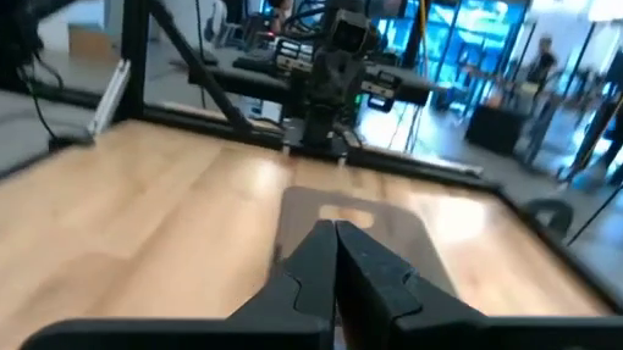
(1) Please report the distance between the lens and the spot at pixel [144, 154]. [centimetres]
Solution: Around 60.5 cm.
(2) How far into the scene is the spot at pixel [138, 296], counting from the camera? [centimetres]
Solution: It's roughly 32.7 cm from the lens.
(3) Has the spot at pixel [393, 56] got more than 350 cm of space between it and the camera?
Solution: No
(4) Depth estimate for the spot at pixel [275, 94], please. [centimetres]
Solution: About 107.6 cm.
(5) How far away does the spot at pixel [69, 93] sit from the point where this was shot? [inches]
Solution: Somewhere near 29.3 in.
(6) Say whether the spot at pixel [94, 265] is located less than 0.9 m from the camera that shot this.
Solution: Yes
